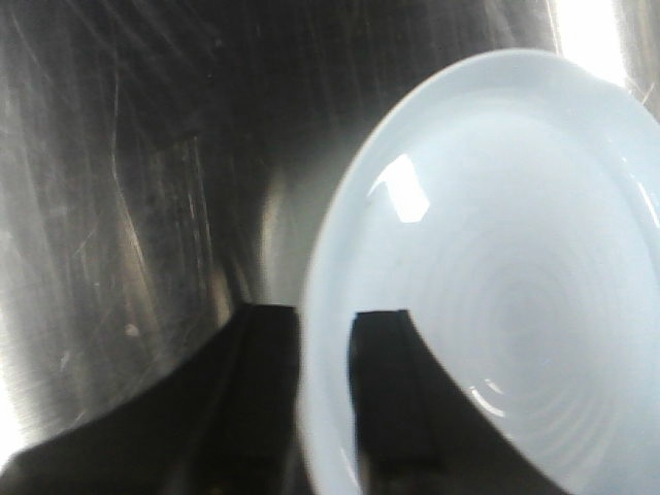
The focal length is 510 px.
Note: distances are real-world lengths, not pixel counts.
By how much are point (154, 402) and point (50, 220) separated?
0.370ft

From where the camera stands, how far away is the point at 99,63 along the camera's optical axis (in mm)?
170

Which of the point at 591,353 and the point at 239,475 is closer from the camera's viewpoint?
the point at 239,475

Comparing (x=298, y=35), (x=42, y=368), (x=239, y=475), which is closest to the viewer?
(x=239, y=475)

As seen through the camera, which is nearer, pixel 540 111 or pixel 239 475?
pixel 239 475

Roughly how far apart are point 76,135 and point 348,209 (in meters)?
0.09

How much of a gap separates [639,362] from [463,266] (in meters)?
0.09

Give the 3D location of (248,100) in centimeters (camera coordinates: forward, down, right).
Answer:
(18.0, -4.5, -2.4)

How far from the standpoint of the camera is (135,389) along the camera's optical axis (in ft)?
0.55

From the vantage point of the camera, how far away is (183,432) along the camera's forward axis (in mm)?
65

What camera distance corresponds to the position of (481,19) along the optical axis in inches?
7.74

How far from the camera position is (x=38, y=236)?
0.534 ft

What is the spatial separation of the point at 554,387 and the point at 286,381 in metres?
0.14

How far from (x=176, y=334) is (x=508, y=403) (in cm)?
12.1

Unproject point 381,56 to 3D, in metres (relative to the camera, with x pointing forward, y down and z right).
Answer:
(0.193, -0.065, 0.024)

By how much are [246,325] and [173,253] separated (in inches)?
3.24

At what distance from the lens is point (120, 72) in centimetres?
17.1

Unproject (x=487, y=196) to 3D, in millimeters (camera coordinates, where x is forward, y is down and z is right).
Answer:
(188, -11, 63)

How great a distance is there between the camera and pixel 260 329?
97 mm

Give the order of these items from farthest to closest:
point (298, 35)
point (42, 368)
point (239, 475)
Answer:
point (298, 35)
point (42, 368)
point (239, 475)

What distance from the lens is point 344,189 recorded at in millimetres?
183

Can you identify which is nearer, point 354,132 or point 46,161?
point 46,161

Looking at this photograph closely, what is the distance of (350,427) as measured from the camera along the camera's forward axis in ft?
0.51
